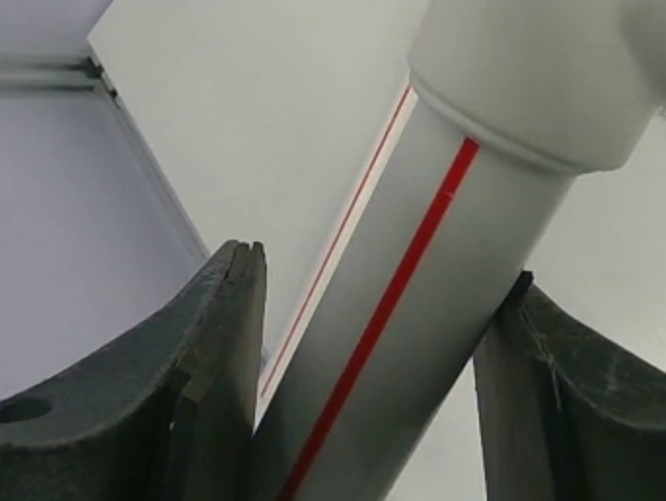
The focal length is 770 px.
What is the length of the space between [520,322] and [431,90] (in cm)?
3.5

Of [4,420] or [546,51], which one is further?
[546,51]

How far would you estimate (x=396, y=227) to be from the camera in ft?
0.36

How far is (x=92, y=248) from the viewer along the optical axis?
2.197ft

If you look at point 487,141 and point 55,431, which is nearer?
point 55,431

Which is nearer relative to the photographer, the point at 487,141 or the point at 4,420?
the point at 4,420

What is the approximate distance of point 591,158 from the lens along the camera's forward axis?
101mm

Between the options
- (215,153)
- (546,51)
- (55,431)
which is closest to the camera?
(55,431)

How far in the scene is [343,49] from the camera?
558 millimetres

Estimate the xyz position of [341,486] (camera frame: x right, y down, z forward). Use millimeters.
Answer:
(2, 36, 123)

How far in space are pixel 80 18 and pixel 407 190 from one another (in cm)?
66.3

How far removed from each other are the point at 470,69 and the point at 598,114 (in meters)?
0.02

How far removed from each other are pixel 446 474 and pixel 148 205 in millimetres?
700

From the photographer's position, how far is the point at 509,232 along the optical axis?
0.11m

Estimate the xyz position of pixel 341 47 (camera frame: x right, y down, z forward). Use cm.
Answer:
(0.7, -15.1, 55.9)

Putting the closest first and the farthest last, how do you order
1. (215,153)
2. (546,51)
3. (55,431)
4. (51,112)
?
(55,431) < (546,51) < (215,153) < (51,112)

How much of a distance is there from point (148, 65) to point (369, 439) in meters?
0.61

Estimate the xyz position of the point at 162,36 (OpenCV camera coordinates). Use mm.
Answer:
(-148, -186, 660)

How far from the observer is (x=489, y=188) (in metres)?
0.10

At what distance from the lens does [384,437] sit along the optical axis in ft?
0.39

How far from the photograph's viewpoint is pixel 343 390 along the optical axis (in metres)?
0.12

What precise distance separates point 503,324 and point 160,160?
60.2 cm

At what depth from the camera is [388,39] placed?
1.756 feet
